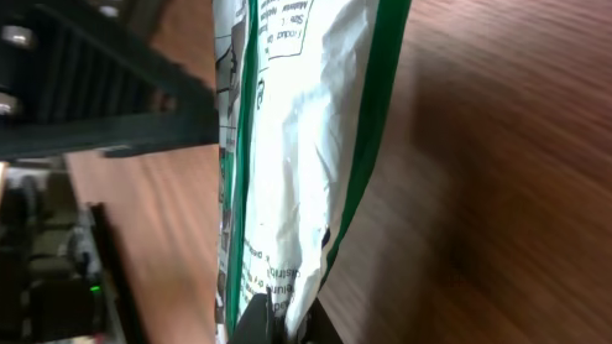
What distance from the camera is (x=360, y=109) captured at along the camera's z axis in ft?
0.28

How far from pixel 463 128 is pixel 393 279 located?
0.275 ft

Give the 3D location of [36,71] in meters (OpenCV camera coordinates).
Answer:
(-0.084, -0.032, 0.120)

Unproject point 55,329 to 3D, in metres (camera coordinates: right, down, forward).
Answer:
(-0.241, 0.152, 0.373)

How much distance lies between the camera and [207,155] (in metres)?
0.35

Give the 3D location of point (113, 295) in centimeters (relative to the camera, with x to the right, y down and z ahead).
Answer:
(-20.4, 13.0, 41.5)

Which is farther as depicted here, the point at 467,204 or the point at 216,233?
the point at 216,233

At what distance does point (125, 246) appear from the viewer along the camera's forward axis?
459 mm

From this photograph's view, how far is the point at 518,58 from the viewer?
0.592ft

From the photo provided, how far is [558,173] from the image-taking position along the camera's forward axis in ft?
0.54

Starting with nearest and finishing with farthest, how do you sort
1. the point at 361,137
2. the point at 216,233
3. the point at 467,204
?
the point at 361,137 < the point at 467,204 < the point at 216,233

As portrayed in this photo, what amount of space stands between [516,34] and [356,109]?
0.14m

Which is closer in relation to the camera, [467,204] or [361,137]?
[361,137]

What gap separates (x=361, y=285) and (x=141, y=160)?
0.33 metres

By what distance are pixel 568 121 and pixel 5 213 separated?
252.8cm

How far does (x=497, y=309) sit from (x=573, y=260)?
0.04 metres

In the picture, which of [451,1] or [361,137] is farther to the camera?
[451,1]

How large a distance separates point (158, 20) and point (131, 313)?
0.33 m

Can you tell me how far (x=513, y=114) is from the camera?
0.588 feet

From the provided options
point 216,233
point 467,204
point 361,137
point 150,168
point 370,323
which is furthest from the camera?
point 150,168

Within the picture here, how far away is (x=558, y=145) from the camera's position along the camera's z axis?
16.6cm

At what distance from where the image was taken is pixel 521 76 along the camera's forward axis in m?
0.18

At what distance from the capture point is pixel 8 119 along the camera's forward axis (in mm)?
119
